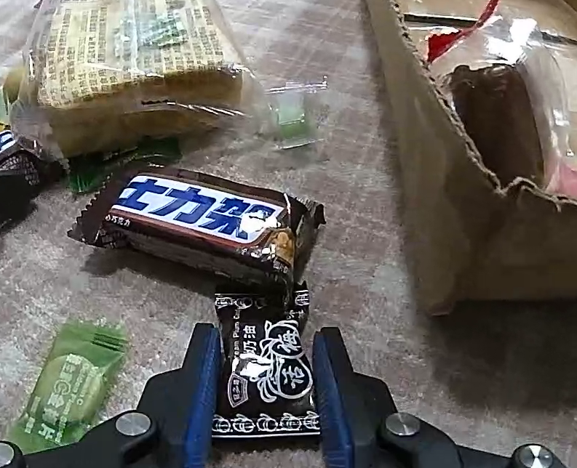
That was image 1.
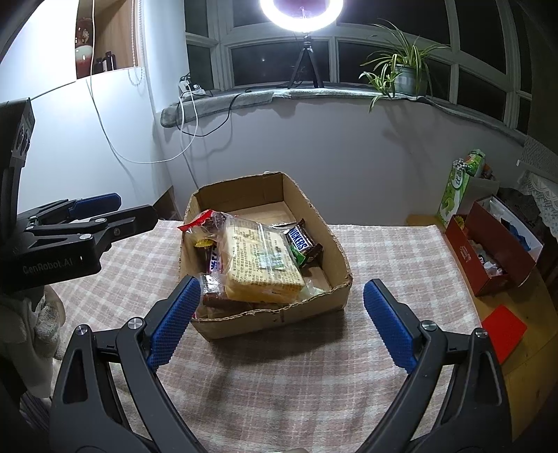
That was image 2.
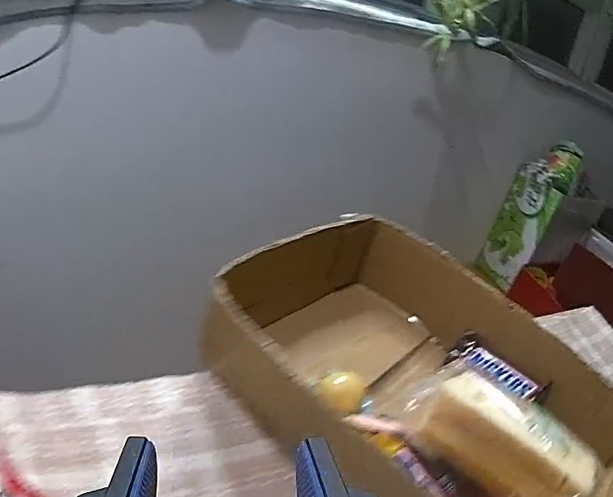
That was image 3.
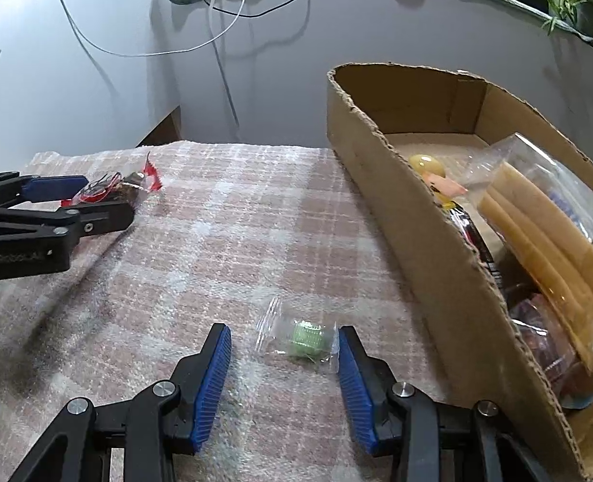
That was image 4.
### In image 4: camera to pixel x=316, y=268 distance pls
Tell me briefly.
Along the camera's viewing axis, pixel x=316, y=268 is 14.8 centimeters out.

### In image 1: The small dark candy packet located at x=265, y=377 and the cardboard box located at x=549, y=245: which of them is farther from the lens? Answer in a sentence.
As for the small dark candy packet located at x=265, y=377 and the cardboard box located at x=549, y=245, the farther away is the small dark candy packet.

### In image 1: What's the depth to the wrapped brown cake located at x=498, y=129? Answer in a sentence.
The depth at the wrapped brown cake located at x=498, y=129 is 11.3 centimeters.

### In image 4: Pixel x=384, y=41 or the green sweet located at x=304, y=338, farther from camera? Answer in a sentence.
Measured from the camera, the farther of pixel x=384, y=41 and the green sweet located at x=304, y=338 is pixel x=384, y=41.

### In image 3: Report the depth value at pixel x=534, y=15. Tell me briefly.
From the lens, pixel x=534, y=15 is about 165.0 centimeters away.

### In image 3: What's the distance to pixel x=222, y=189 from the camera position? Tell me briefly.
Looking through the camera, pixel x=222, y=189 is about 66.0 centimeters away.

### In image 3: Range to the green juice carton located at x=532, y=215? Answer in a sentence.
From the lens, the green juice carton located at x=532, y=215 is about 88.3 centimeters away.

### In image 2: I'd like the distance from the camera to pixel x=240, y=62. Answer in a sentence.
Seen from the camera, pixel x=240, y=62 lies at a depth of 110.5 centimeters.

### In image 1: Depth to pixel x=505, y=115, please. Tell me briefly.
Pixel x=505, y=115 appears at a camera distance of 11.1 centimeters.

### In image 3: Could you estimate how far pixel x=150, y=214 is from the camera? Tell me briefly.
The range from the camera to pixel x=150, y=214 is 63.3 centimeters.

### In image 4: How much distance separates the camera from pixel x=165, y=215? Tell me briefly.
The camera sees pixel x=165, y=215 at a depth of 17.6 centimeters.

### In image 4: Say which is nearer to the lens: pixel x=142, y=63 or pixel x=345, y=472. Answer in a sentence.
Between pixel x=142, y=63 and pixel x=345, y=472, the one closer to the camera is pixel x=345, y=472.

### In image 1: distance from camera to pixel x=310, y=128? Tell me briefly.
In camera coordinates, pixel x=310, y=128 has a depth of 16.6 centimeters.

